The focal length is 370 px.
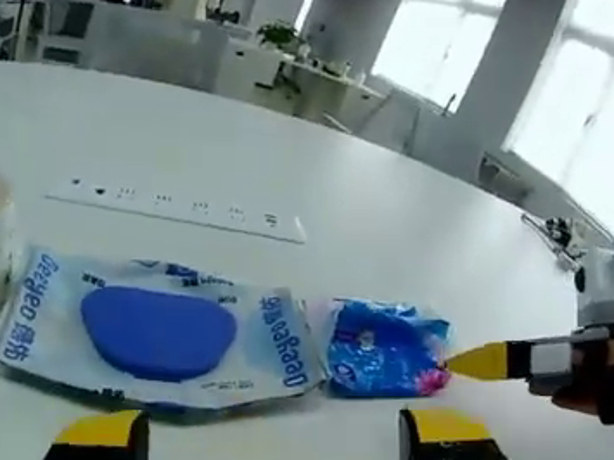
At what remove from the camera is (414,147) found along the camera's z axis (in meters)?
1.346

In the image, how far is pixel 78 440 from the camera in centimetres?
7.3

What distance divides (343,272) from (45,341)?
0.984 feet

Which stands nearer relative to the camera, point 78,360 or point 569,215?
point 78,360

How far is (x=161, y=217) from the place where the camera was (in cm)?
35.2

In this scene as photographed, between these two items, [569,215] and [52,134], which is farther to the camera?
[569,215]

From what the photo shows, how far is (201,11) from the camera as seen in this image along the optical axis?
225.0 centimetres

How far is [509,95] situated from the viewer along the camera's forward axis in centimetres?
240.3

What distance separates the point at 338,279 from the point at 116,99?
1.792 ft

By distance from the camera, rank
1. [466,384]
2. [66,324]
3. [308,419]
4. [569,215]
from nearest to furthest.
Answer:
1. [66,324]
2. [308,419]
3. [466,384]
4. [569,215]

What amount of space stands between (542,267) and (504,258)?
221mm

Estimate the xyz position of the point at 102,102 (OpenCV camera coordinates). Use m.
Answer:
(-0.368, -0.242, 0.568)

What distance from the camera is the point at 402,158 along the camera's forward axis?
3.475 ft

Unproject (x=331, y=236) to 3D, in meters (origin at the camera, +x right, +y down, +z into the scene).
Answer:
(0.030, 0.007, 0.458)

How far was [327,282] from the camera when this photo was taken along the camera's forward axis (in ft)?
1.218

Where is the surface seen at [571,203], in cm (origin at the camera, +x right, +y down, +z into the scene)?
(171.2, -20.1, 189.8)

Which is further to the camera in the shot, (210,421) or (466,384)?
(466,384)

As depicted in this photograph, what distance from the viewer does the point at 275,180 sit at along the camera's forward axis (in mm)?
537

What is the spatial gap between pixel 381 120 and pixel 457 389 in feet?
5.612

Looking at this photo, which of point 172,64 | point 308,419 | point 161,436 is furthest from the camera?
point 172,64

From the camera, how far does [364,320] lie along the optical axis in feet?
0.945

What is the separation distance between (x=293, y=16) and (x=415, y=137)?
479.5 centimetres

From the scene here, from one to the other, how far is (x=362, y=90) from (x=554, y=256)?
2560 mm
